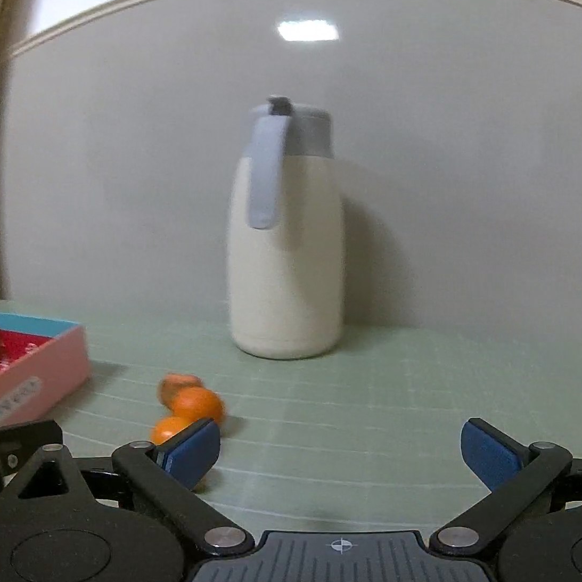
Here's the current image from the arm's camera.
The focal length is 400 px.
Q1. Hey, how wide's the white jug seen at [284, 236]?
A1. Approximately 11.8 centimetres.

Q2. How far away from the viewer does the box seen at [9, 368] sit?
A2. Approximately 22.8 centimetres.

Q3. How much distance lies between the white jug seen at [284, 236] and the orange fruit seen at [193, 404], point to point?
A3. Approximately 18.2 centimetres.

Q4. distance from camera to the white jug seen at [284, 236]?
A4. Approximately 36.7 centimetres.

